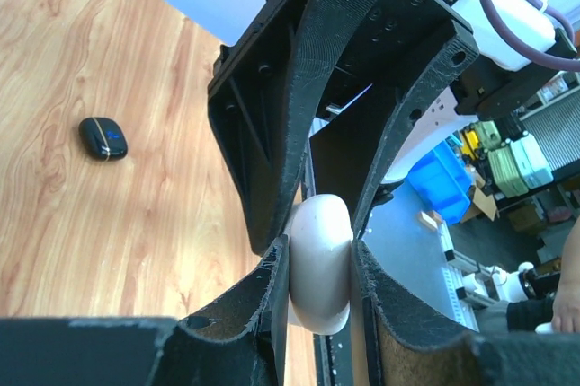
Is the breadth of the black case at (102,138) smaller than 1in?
No
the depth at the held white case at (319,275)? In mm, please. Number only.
135
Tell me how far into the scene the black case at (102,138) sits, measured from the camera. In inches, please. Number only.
16.8
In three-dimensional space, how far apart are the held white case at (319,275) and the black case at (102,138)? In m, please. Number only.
0.391
